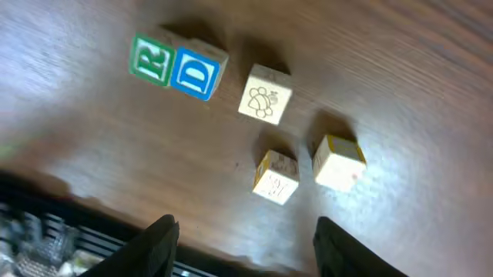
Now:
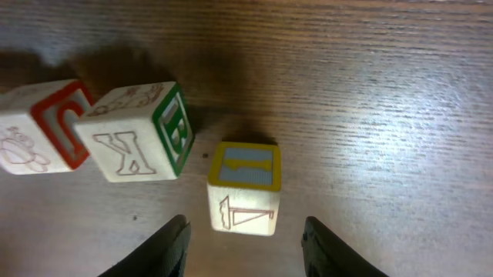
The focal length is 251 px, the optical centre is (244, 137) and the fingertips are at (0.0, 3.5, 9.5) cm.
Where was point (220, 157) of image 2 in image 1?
[330, 140]
